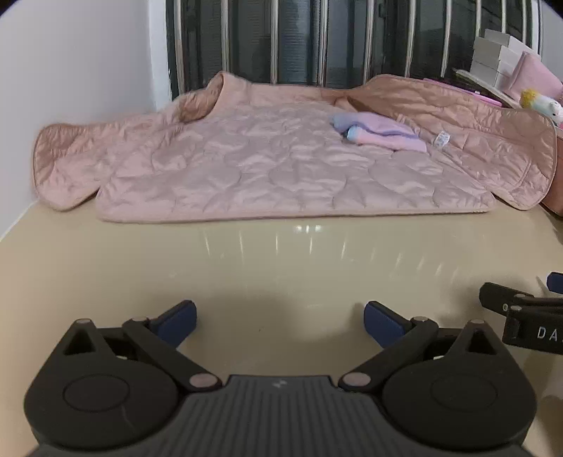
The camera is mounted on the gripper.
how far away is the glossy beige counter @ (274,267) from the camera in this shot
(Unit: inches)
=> 7.5
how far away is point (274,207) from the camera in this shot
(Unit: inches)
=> 9.5
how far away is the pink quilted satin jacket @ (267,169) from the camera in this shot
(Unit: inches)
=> 11.8
